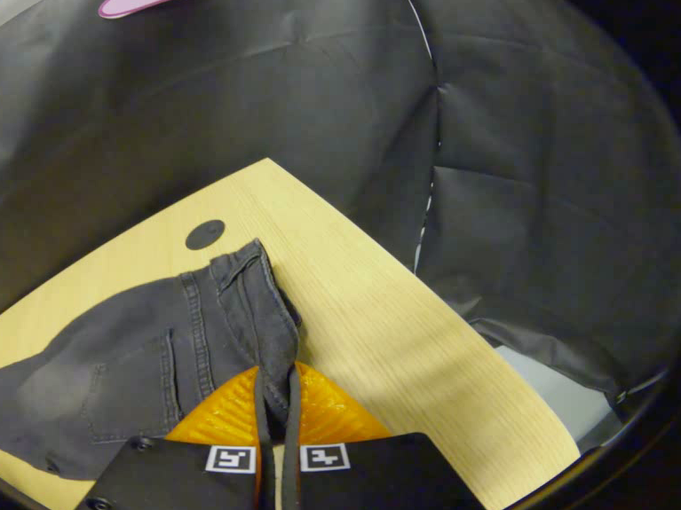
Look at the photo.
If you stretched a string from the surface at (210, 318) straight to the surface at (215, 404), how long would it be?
Around 4.5 inches.
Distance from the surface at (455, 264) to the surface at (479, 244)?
Around 4.9 inches.
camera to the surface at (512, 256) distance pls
Around 25.3 inches.
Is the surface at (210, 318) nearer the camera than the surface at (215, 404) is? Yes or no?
No.
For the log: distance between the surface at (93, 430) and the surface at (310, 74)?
Around 22.9 inches.
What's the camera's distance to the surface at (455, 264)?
Around 31.4 inches.
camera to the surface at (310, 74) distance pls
Around 14.9 inches.
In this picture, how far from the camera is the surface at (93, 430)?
Around 4.4 inches.
